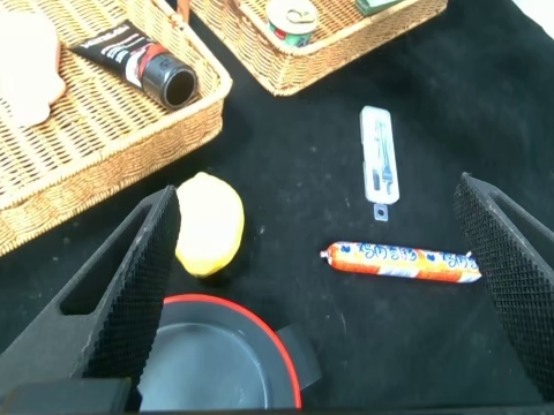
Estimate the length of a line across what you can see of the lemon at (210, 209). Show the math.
True size ≈ 8.4 cm
Edges: (210, 174), (210, 276)
Size in pixels = 276 - 174 = 102 px
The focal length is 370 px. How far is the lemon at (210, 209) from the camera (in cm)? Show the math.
Depth = focal length * true size / size in pixels = 370 * 8.4 / 102 = 30.5 cm
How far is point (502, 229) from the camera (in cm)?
10.0
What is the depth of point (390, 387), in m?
0.327
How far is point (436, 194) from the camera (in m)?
0.438
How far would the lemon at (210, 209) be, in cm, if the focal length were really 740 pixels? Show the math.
Depth = focal length * true size / size in pixels = 740 * 8.4 / 102 = 60.9 cm
